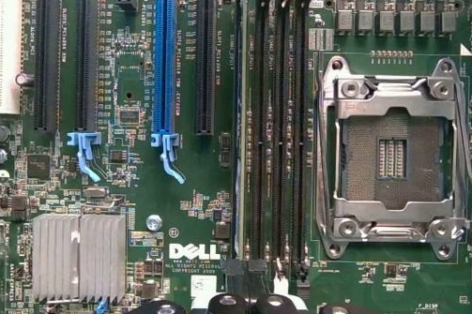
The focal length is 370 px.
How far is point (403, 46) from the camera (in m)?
0.19
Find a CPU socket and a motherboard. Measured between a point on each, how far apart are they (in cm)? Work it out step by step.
CPU socket: pixel (394, 173), depth ≈ 18.8 cm
Motherboard: pixel (194, 86), depth ≈ 19.2 cm
Difference in the image plane ≈ 11.2 cm
Depth difference = 19.2 − 18.8 = 0.4 cm
Distance = √(difference in the image plane² + depth difference²) = √(11.2² + 0.4²) = 11.2 cm
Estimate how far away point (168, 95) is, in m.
0.18
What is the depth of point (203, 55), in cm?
18.7
